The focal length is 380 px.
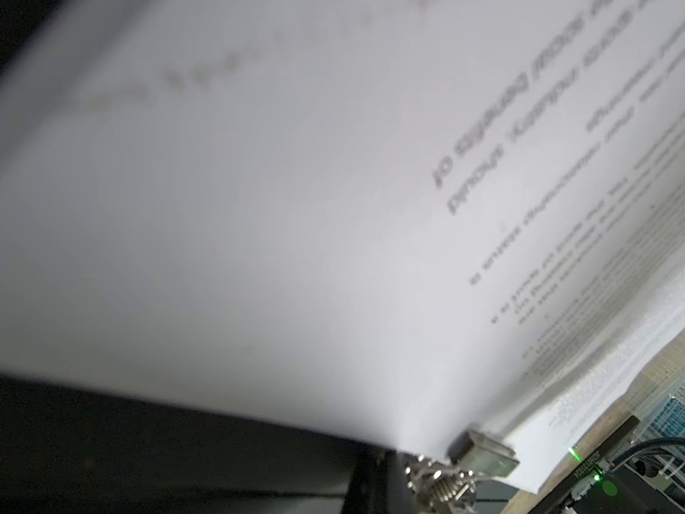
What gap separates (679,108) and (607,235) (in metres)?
0.030

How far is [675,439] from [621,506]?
16.3 cm

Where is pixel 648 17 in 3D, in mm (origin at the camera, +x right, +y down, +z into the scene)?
(51, -37, 57)

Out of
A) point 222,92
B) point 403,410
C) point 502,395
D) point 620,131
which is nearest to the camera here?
point 222,92

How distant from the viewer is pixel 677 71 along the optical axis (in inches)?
2.66

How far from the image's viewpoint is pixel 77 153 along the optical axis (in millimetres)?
43

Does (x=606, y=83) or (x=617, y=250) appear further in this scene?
(x=617, y=250)

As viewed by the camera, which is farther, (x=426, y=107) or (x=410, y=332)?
(x=410, y=332)

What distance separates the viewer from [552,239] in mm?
78

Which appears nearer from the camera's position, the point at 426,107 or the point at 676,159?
the point at 426,107

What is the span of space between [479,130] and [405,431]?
0.252 ft

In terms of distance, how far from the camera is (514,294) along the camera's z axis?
0.277 feet

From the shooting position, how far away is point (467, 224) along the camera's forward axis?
62mm

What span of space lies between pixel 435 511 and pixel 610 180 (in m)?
0.074

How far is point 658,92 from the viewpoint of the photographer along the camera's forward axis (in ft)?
0.224

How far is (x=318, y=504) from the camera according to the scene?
0.306 feet

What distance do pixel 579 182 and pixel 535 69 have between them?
0.029 meters

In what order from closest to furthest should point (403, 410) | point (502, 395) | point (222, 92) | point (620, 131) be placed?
point (222, 92) < point (620, 131) < point (403, 410) < point (502, 395)

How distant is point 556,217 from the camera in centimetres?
7.3

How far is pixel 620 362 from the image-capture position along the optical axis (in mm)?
188

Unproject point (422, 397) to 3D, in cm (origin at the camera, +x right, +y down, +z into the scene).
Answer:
(2.1, 3.3, 9.3)

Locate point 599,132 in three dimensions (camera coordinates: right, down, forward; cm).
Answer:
(4.9, -2.2, 6.6)
